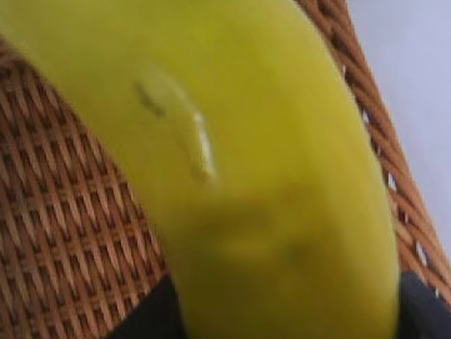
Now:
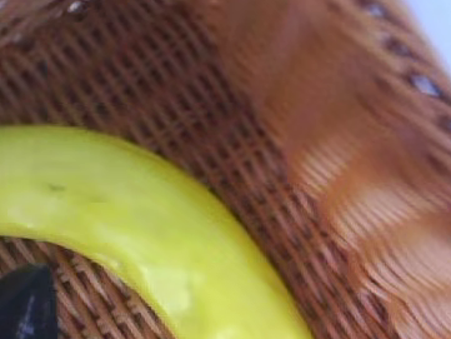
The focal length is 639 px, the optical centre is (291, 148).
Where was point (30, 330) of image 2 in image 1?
on the gripper
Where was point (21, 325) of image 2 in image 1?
on the gripper
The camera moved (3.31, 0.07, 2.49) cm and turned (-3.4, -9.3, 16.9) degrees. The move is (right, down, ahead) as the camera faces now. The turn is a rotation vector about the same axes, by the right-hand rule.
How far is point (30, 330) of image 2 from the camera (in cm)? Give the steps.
Same point in image 1: it moves with the camera, so can't triangulate
Depth ≈ 10.9 cm
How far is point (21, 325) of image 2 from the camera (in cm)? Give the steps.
Same point in image 1: it moves with the camera, so can't triangulate
Depth ≈ 10.6 cm
